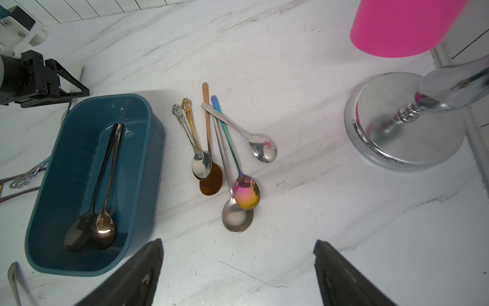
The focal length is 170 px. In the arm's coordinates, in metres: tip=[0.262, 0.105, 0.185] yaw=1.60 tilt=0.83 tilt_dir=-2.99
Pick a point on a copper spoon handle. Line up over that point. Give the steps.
Copper spoon handle: at (204, 85)
Spot straight below the gripper: (254, 232)
Offset right in the picture ~ -0.092 m
Offset up in the picture ~ 0.253 m
Picture right, in the arm's axes = (cos(yaw), sin(yaw)) = (cos(1.60), sin(1.60)) = (-0.029, 1.000)
Picture up, in the arm's axes = (-sin(yaw), cos(yaw)) = (-1.000, -0.029)
Move = offset right * picture right + offset up * picture up = -0.092 * (-0.029, 1.000) + 0.253 * (-1.000, -0.029) = (-0.250, -0.099) m
Target = tip + move = (0.262, 0.105) + (-0.250, -0.099) = (0.012, 0.006) m
Distance to move = sqrt((-0.250)**2 + (-0.099)**2) = 0.269 m
Lined up before the move (within 0.02 m)? 0.269 >= 0.02, so no
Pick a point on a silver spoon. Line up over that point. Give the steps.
Silver spoon: at (201, 162)
Spot straight below the gripper: (254, 232)
Offset right in the picture ~ -0.082 m
Offset up in the picture ~ 0.098 m
Picture right, in the arm's axes = (cos(yaw), sin(yaw)) = (cos(1.60), sin(1.60)) = (-0.029, 1.000)
Picture up, in the arm's axes = (-sin(yaw), cos(yaw)) = (-1.000, -0.029)
Move = offset right * picture right + offset up * picture up = -0.082 * (-0.029, 1.000) + 0.098 * (-1.000, -0.029) = (-0.096, -0.085) m
Target = tip + move = (0.262, 0.105) + (-0.096, -0.085) = (0.166, 0.020) m
Distance to move = sqrt((-0.096)**2 + (-0.085)**2) = 0.128 m
Lined up before the move (within 0.02 m)? 0.128 >= 0.02, so no
